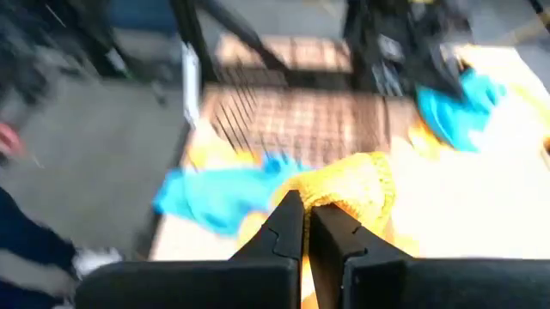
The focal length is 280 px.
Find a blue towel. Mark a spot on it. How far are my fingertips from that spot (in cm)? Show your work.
Where the fingertips would meet: pixel (308, 203), depth: about 10.9 cm
Blue towel: pixel (453, 117), depth: about 54.8 cm
Ahead = object depth - fingertip depth = 54.8 - 10.9 = 43.9 cm
Right of the fingertips: about 32.9 cm
Down from the fingertips: about -9.5 cm
Straight-line distance = sqrt(ahead^2 + right^2 + down^2) = sqrt(43.9^2 + 32.9^2 + (-9.5)^2) = 55.7 cm
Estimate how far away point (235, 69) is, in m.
0.689
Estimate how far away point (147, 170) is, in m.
1.382
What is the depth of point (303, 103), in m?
0.636
